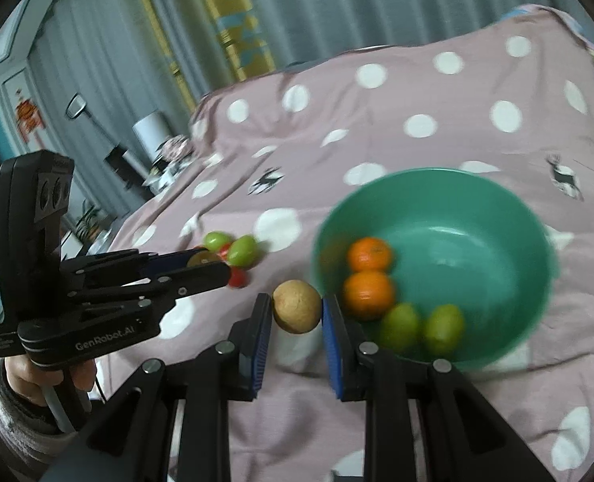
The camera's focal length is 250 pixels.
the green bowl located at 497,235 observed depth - 18.7 cm
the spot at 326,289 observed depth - 18.8 cm
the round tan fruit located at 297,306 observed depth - 10.9 cm
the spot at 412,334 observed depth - 16.5 cm
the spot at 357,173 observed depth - 40.2 cm
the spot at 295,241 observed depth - 33.0 cm
